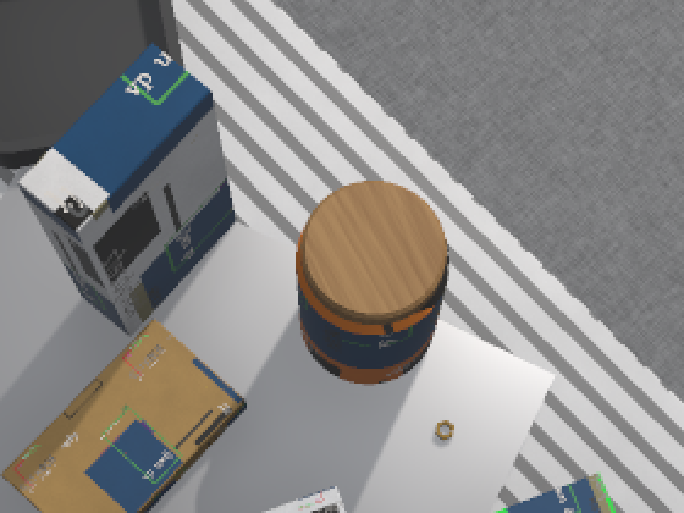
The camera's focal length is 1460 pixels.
Operator: The surface at (191, 250) — depth?
Robot: 32.2 in
Operator: What's the distance from my viewpoint to the surface at (25, 455)?
Robot: 31.0 in
Operator: In this picture, how far from the camera is the surface at (392, 343)?
Robot: 29.0 in
Operator: how far away is the surface at (69, 333) from the camera in this shot
Robot: 32.7 in
Operator: Estimate the camera's range to the surface at (506, 160).
Robot: 72.4 in
Operator: Any idea how far the surface at (191, 250) is from the surface at (392, 343)?
Robot: 5.6 in
